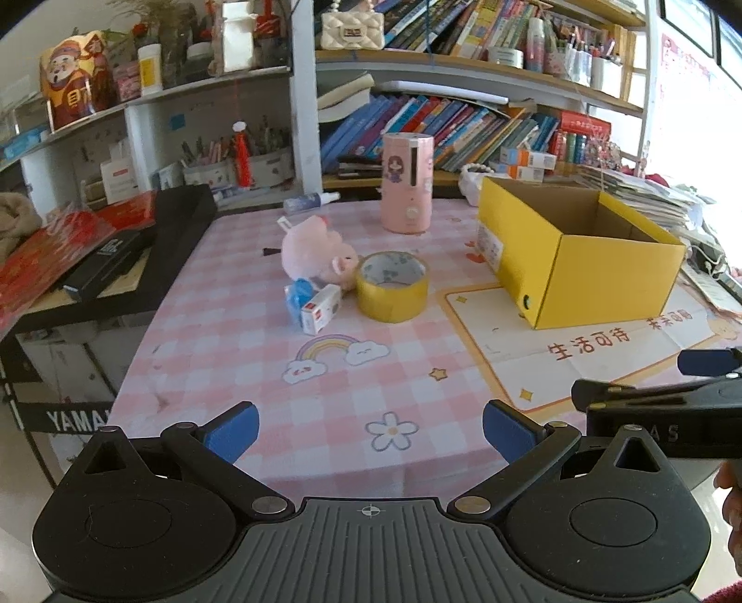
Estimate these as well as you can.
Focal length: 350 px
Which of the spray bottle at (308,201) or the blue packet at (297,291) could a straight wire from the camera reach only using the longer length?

the spray bottle

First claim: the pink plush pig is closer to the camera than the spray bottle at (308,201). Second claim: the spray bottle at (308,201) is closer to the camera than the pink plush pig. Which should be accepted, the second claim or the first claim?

the first claim

